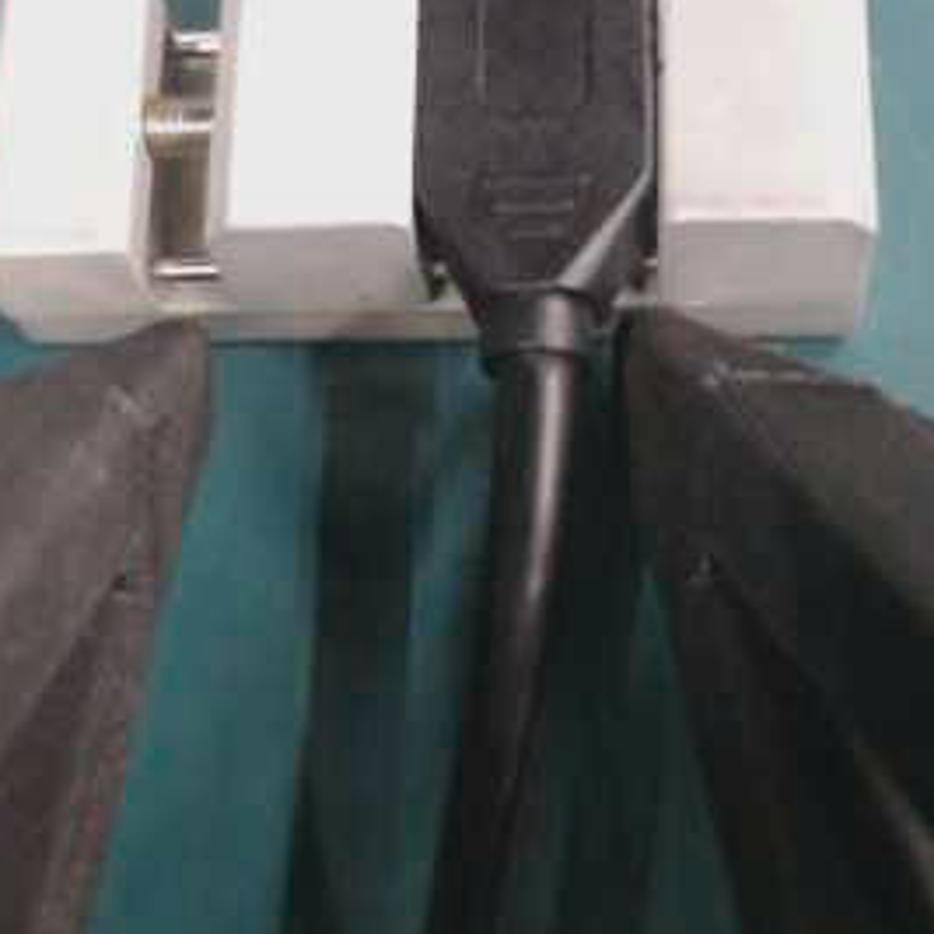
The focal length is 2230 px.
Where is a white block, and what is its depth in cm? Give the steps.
Pixel: (764, 26)
Edge pixels: (662, 124), (869, 124)
Apparent size = 869 - 662 = 207 px
Actual size ≈ 1.4 cm
Distance from the camera = focal length × actual size / apparent size = 2230 × 1.4 / 207 = 15.1 cm
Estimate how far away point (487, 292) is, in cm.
15.1
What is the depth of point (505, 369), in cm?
15.1
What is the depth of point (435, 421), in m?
0.171
